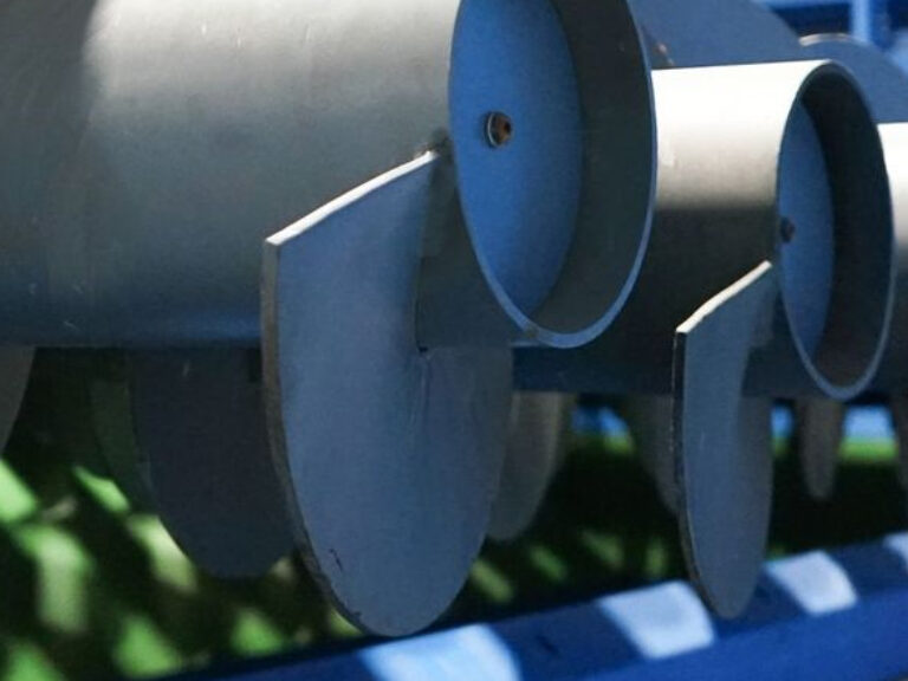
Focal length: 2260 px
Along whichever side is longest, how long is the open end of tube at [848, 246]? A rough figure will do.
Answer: Approximately 0.2 m.
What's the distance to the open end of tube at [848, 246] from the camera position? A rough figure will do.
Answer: Approximately 1.4 m.
